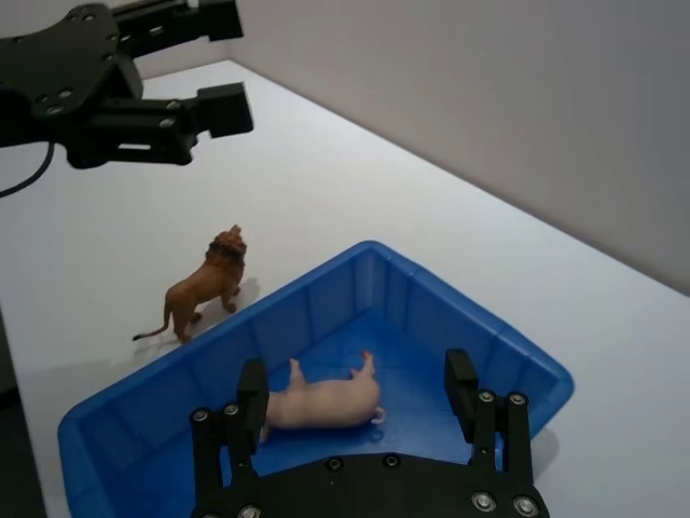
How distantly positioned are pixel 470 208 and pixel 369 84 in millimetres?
253

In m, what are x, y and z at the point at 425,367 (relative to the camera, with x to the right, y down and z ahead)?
(0.064, 0.083, 0.328)

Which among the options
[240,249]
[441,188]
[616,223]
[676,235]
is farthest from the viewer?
[441,188]

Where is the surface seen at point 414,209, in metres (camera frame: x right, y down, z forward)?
(0.082, -0.057, 0.487)

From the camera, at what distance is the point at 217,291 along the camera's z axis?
351 millimetres

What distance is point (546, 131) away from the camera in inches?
17.35

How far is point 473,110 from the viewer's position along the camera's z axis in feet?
1.639

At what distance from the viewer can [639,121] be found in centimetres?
36.8

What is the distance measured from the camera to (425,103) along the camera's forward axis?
0.552 meters

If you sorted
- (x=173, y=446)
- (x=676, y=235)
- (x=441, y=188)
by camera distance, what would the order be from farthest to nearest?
(x=441, y=188)
(x=676, y=235)
(x=173, y=446)

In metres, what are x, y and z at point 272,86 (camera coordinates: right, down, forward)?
(-0.124, -0.306, 0.748)

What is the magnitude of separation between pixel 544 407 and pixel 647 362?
0.160 metres

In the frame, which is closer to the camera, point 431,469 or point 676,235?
point 431,469

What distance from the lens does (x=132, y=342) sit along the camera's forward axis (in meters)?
0.363

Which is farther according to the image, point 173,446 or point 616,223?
point 616,223

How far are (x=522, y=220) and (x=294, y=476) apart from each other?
0.425m

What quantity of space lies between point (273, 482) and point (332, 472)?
0.050 feet

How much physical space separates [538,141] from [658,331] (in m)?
0.219

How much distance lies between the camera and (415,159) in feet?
1.855

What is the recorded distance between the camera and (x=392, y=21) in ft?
1.730

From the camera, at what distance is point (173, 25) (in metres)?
0.207

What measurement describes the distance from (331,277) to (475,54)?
12.57 inches

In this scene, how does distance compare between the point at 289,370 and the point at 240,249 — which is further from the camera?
the point at 240,249
